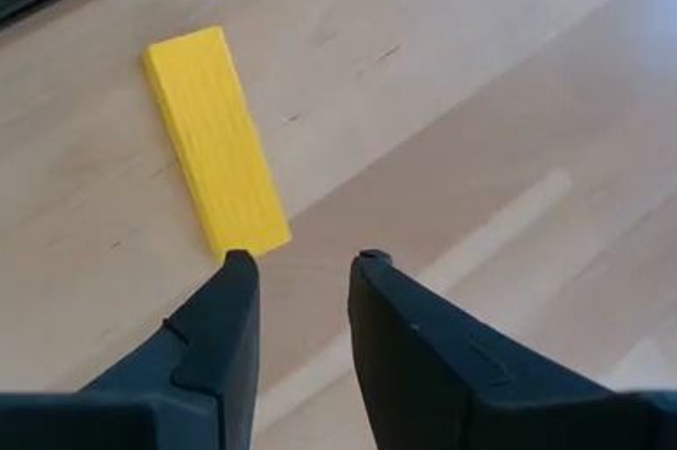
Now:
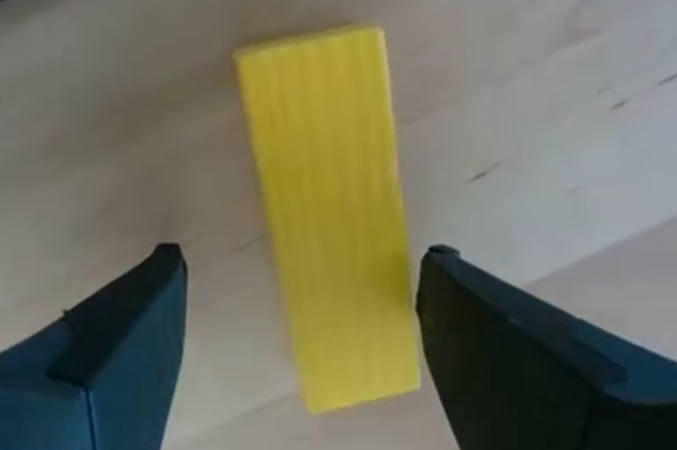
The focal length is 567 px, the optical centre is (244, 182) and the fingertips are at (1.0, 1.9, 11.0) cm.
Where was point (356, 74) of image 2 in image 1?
[212, 53]
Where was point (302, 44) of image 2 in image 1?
[182, 39]
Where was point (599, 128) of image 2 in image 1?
[351, 87]
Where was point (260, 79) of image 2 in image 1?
[161, 60]
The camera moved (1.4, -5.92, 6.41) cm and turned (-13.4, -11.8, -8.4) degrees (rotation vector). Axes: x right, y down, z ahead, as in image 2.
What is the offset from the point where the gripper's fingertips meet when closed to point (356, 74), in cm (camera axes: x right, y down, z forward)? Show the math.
In image 1: (212, 53)
Lens distortion: small
With the camera's turn undone = (212, 53) rotated by (13.4, 11.8, 8.4) degrees = (364, -95)
Parallax in y = -95 - 74 = -169 px
Pixels from centre = -95 - 182 = -277 px
Depth = (focal length * move down - pixels from centre * move ahead) / parallax = (567 * (-5.92) - (-277) * 6.41) / (-169) = (-3356.64 - (-1775.57)) / (-169) = -1581.07 / (-169) = 9.4 cm
Right of the camera = (x - centre x) * depth / focal length = (356 - 244) * 9.4 / 567 = 1.9 cm
Down from the camera = (y - centre y) * depth / focal length = (74 - 182) * 9.4 / 567 = -1.8 cm
Offset = (right, down, depth) - fingertips = (1.9, -1.8, 9.4) - (1.0, 1.9, 11.0) = (0.9, -3.7, -1.6) cm
Would the fingertips close on that exact spot? no
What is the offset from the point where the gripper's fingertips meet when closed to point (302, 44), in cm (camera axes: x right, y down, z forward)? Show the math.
In image 1: (182, 39)
Lens distortion: small
With the camera's turn undone = (182, 39) rotated by (13.4, 11.8, 8.4) degrees = (333, -114)
Parallax in y = -114 - 44 = -158 px
Pixels from centre = -114 - 182 = -296 px
Depth = (focal length * move down - pixels from centre * move ahead) / parallax = (567 * (-5.92) - (-296) * 6.41) / (-158) = (-3356.64 - (-1897.36)) / (-158) = -1459.28 / (-158) = 9.2 cm
Right of the camera = (x - centre x) * depth / focal length = (302 - 244) * 9.2 / 567 = 0.9 cm
Down from the camera = (y - centre y) * depth / focal length = (44 - 182) * 9.2 / 567 = -2.2 cm
Offset = (right, down, depth) - fingertips = (0.9, -2.2, 9.2) - (1.0, 1.9, 11.0) = (-0.1, -4.1, -1.8) cm
Would the fingertips close on that exact spot? no
